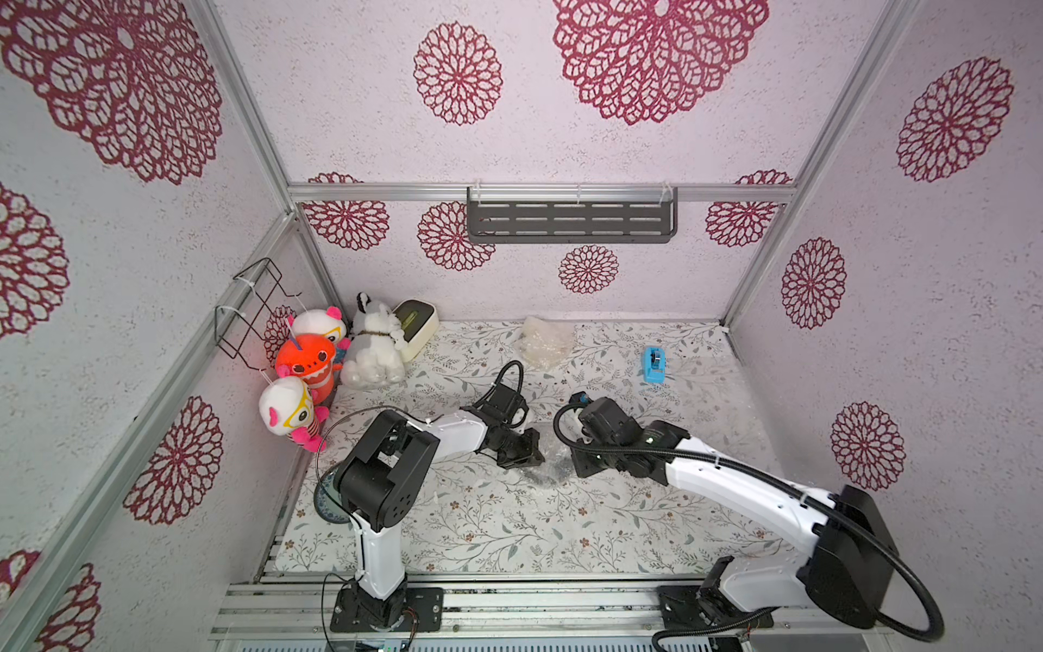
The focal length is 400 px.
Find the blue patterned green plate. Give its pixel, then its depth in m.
(331, 502), 0.508 m
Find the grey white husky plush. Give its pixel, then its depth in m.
(377, 338), 1.025 m
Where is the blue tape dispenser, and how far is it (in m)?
(655, 359), 1.098 m
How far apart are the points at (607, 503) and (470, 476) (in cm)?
31.2
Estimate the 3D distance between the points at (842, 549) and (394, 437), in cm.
53.1
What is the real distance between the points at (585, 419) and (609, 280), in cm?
65.3
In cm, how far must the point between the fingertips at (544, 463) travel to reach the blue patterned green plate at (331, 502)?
51.7
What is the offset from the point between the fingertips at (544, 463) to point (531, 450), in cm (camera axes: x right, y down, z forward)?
-3.4, -5.0, -9.2
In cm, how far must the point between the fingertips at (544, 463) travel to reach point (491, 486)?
13.1
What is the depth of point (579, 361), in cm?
115.1
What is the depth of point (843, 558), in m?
0.400
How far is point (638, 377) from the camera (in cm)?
111.4
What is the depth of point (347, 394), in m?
1.077
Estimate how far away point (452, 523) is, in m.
0.863
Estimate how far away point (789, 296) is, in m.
1.023
